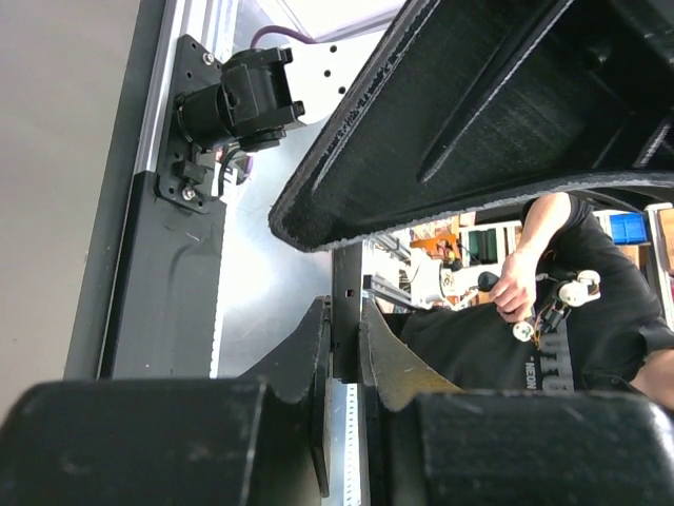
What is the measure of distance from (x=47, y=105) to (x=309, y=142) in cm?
43.5

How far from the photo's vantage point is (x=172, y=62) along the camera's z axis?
0.449 meters

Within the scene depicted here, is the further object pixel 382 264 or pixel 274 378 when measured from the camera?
pixel 382 264

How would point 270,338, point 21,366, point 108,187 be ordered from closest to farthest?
point 21,366
point 108,187
point 270,338

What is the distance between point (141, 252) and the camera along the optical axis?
397 mm

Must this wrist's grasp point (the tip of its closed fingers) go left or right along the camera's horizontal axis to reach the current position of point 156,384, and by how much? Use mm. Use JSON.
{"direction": "left", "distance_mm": 16}

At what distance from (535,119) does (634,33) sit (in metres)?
0.024

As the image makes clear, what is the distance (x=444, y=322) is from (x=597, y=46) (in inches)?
41.26

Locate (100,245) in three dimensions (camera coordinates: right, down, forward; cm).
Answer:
(-21.8, -0.8, 36.8)

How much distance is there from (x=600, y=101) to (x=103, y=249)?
392 mm

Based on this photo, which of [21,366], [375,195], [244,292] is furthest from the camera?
[244,292]

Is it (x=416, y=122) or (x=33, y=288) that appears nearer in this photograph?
(x=416, y=122)

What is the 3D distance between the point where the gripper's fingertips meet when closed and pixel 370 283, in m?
0.639

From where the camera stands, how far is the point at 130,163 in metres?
0.402

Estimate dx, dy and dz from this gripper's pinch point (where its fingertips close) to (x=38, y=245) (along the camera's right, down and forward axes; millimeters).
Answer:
(-239, -26, 169)

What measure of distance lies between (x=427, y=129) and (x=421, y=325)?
41.38 inches

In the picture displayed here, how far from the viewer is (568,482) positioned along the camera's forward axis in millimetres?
28

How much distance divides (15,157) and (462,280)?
1.004 m

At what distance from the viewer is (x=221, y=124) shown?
42.3cm

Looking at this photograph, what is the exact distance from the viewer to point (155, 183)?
415 mm

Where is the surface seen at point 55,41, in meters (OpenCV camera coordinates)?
(-0.242, -0.179, 0.344)

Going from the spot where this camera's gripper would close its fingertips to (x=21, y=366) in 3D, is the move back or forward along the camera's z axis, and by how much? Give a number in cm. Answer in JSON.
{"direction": "forward", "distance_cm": 15.2}

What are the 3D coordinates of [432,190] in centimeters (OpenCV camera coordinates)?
(2.2, -1.5, 9.9)

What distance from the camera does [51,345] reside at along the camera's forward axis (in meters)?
0.321

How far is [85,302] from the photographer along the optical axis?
1.153 ft

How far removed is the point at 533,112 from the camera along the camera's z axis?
3.81 inches

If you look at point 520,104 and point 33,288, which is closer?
point 520,104
